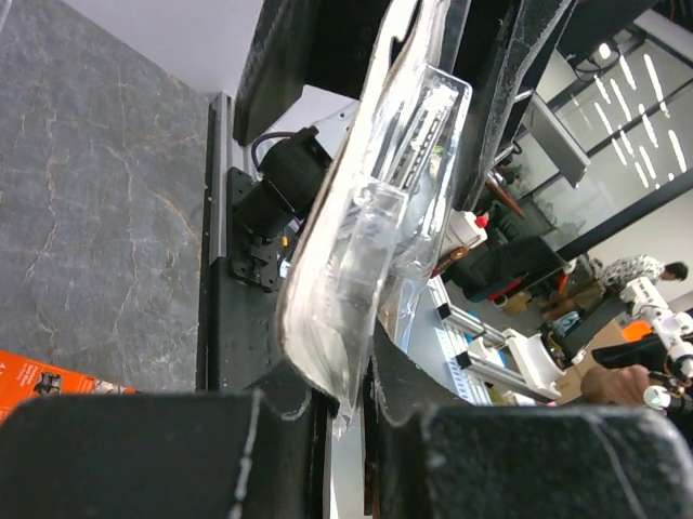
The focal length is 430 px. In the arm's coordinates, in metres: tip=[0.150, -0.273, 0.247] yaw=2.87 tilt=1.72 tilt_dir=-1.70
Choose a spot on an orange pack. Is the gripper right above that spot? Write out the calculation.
Orange pack: at (25, 377)
Spot straight below the gripper: (348, 314)
Gap right in the image ≈ -0.076 m
Gap up in the image ≈ 0.052 m, ignoring height (the point only appears below the landing spot because of the viewpoint)
Image right, in the arm's axes = (cos(yaw), sin(yaw)) = (cos(2.87), sin(2.87)) = (-0.963, 0.268)
Image up, in the arm's axes = (-sin(yaw), cos(yaw)) = (-0.268, -0.963)
Move = gap right × image right + gap up × image up = -0.076 × (-0.963, 0.268) + 0.052 × (-0.268, -0.963) = (0.059, -0.070) m
Target = tip + move = (0.150, -0.273) + (0.059, -0.070) = (0.209, -0.343) m
Distance to move = √(0.059² + (-0.070)²) = 0.092 m
Lined up (within 0.02 m)? 0.092 ≥ 0.02, so no
